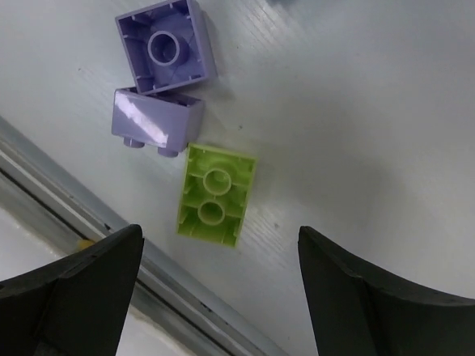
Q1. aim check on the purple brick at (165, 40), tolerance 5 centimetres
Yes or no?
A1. no

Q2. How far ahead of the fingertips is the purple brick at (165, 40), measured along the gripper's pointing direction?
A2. 4.7 centimetres

